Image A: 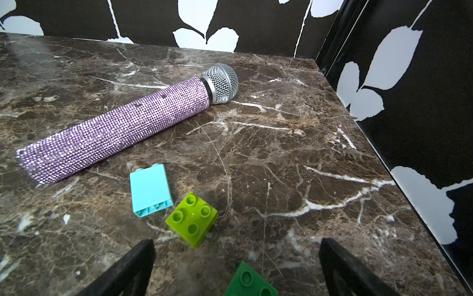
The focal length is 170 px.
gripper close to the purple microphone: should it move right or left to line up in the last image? left
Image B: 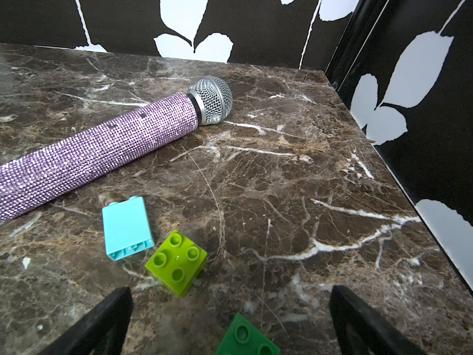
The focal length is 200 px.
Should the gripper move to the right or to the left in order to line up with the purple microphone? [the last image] left
